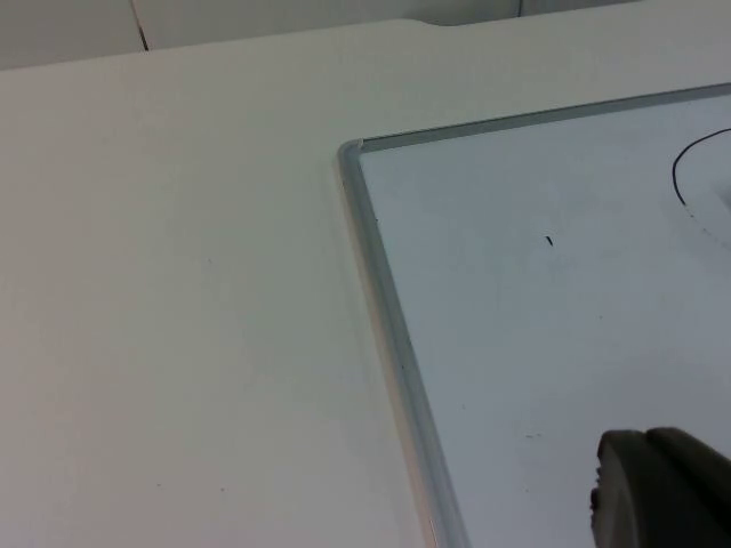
Input: Depth estimate for the spot at x=682, y=314, please. No need to be exact. Don't use digits.
Output: forty-seven centimetres
Input: What's the camera's distance to the spot at x=106, y=243? No need to be exact. Don't use digits.
Output: fifty-three centimetres
Input: From where this photo was taken, how far away is the spot at x=339, y=308? No need to be exact. Don't use digits.
Output: forty-eight centimetres
